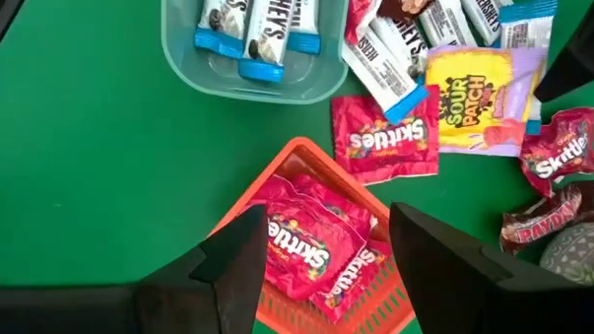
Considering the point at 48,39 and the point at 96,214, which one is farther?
the point at 96,214

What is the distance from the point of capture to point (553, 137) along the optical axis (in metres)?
0.257

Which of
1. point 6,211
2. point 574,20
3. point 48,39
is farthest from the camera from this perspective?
point 574,20

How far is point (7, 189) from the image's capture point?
0.230 metres

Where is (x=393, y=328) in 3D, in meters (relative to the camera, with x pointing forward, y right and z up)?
(0.230, 0.070, -0.116)

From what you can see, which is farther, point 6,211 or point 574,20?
point 574,20

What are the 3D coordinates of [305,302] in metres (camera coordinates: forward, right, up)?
(0.258, 0.007, -0.110)

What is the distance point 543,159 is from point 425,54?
0.130 metres

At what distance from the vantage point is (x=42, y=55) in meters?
0.214

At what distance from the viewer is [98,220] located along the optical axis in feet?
0.795

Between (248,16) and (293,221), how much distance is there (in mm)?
144

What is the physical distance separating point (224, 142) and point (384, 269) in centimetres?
16.7

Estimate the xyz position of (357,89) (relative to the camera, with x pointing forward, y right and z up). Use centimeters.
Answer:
(24.3, 4.5, 5.9)

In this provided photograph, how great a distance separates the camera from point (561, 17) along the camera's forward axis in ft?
0.832

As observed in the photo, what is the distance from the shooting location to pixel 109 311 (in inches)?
1.37

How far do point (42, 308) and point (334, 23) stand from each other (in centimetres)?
21.0

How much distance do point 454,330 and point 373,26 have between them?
211 millimetres

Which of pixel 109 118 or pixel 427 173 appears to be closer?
pixel 109 118

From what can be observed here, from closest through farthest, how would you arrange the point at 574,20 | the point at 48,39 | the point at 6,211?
the point at 48,39, the point at 6,211, the point at 574,20

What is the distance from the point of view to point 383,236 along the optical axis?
259 millimetres

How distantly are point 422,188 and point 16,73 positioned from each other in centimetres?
31.1

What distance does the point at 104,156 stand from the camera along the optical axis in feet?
0.764

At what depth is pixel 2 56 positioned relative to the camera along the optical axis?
0.694 feet
